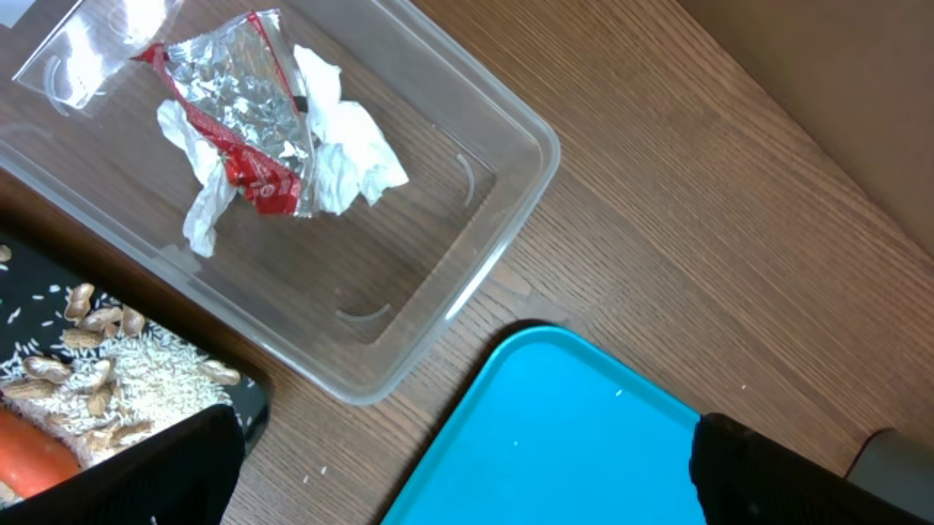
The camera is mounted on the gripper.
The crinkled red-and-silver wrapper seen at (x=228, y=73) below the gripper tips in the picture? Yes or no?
No.

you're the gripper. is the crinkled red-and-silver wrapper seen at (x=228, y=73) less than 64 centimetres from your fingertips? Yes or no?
yes

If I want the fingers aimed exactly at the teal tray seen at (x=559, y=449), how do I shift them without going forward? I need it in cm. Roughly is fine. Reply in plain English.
The alignment correction needed for the teal tray seen at (x=559, y=449) in the gripper frame is 7 centimetres right and 22 centimetres down.

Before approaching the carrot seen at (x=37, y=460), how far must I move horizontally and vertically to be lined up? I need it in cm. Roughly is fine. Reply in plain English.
The lateral and vertical move bringing the gripper in line with the carrot seen at (x=37, y=460) is 26 centimetres left and 16 centimetres down.

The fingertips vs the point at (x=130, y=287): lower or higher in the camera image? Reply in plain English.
In the camera image, the fingertips appear lower than the point at (x=130, y=287).

